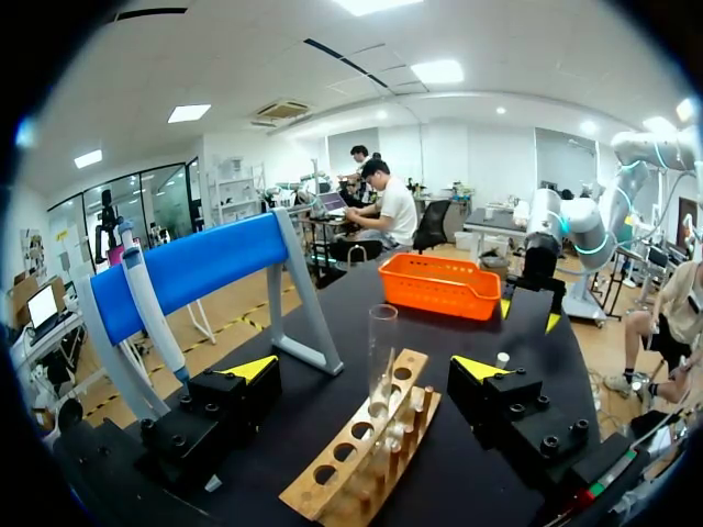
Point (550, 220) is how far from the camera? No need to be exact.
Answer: around 0.38 meters
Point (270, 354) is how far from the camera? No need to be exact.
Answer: around 0.42 meters
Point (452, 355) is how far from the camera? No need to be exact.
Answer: around 0.39 meters
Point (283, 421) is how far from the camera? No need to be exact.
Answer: around 0.28 meters
